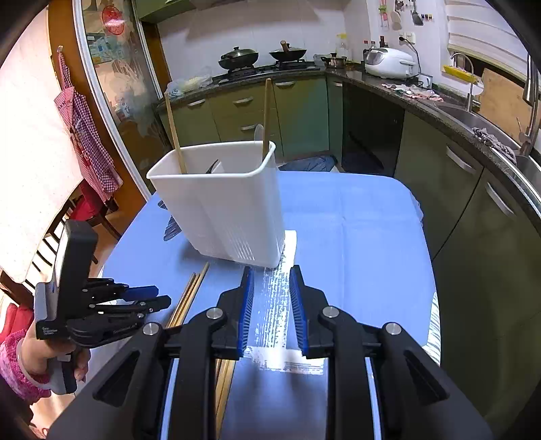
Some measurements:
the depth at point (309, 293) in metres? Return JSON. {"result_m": 0.096}
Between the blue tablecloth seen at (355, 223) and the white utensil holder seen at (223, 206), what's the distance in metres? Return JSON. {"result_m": 0.214}
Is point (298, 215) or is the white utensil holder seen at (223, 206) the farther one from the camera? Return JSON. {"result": "point (298, 215)"}
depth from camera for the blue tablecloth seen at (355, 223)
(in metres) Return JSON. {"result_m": 0.313}
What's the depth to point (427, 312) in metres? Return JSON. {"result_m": 0.191}
